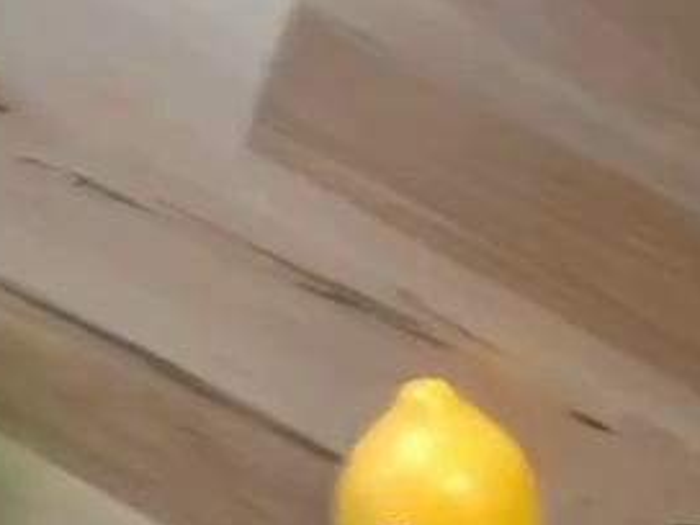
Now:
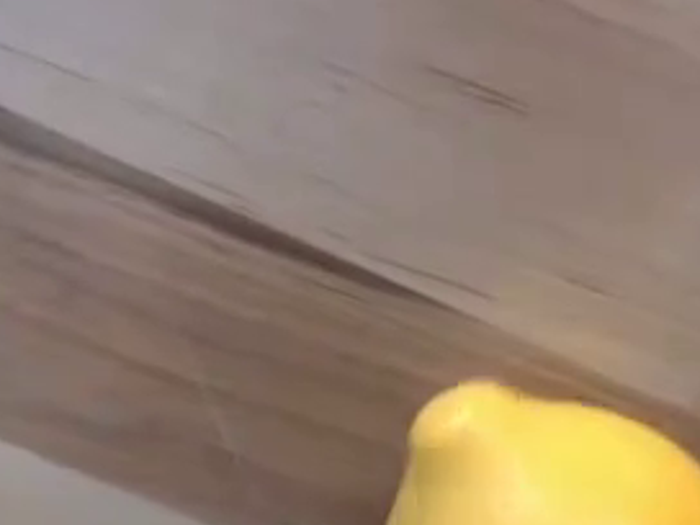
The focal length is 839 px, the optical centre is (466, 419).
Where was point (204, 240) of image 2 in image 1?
[295, 447]
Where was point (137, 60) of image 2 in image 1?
[270, 363]
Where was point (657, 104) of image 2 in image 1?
[520, 408]
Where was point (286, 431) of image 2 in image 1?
out of view
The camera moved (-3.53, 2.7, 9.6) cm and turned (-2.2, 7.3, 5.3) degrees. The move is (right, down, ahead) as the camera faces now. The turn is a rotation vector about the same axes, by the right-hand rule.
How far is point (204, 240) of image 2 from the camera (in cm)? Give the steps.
In image 1: (295, 447)
Lens distortion: small
With the camera's turn undone = (295, 447) rotated by (2.2, -7.3, -5.3) degrees = (182, 436)
Disparity in y = 436 - 240 = 196 px
Pixels from centre = 436 - 419 = 17 px
Depth = (focal length * move down - pixels from centre * move ahead) / disparity = (839 * 2.7 - 17 * 9.6) / 196 = (2265.3 - 163.2) / 196 = 2102.1 / 196 = 10.7 cm
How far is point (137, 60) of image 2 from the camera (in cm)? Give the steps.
In image 1: (270, 363)
Lens distortion: small
With the camera's turn undone = (270, 363) rotated by (2.2, -7.3, -5.3) degrees = (146, 352)
Disparity in y = 352 - 60 = 292 px
Pixels from centre = 352 - 419 = -67 px
Depth = (focal length * move down - pixels from centre * move ahead) / disparity = (839 * 2.7 - (-67) * 9.6) / 292 = (2265.3 - (-643.2)) / 292 = 2908.5 / 292 = 10.0 cm
